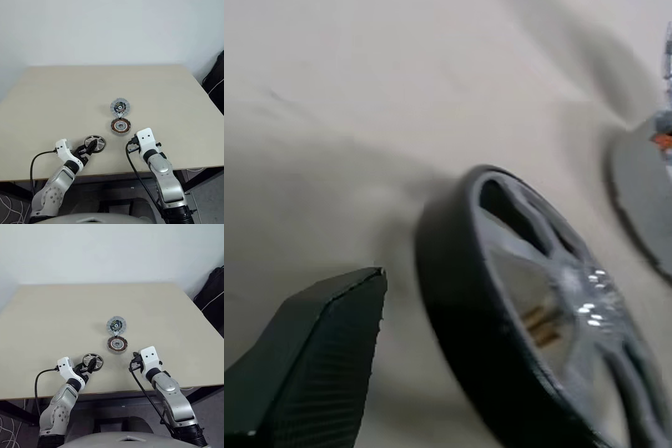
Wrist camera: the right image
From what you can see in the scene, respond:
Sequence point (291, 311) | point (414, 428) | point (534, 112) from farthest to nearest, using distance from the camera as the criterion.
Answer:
point (534, 112), point (414, 428), point (291, 311)

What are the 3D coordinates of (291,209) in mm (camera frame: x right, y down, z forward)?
(-34, -3, 115)

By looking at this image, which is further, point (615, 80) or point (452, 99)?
point (615, 80)

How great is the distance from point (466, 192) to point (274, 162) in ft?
0.152

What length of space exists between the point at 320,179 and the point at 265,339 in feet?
0.195

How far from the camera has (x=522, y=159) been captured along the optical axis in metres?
0.185

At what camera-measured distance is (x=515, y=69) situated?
0.219 m

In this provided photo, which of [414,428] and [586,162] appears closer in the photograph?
[414,428]

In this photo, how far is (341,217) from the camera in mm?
122

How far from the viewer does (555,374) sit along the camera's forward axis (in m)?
0.083

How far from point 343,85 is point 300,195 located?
0.140 feet

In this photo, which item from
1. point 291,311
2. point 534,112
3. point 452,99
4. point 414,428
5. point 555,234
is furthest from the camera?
point 534,112

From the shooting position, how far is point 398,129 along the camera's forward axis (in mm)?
150

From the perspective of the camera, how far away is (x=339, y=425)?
7.8 centimetres

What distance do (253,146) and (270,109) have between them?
0.013 m

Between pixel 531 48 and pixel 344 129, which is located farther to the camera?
pixel 531 48

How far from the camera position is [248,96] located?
0.124 meters

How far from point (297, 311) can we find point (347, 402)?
0.058 feet

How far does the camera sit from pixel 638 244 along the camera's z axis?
20.6 centimetres

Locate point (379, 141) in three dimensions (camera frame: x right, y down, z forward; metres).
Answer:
(-0.019, -0.023, 0.143)

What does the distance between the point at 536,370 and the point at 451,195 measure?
1.68 inches

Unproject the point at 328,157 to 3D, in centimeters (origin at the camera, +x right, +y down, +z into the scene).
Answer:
(-3.0, -1.7, 12.9)

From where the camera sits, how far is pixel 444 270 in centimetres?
9.2
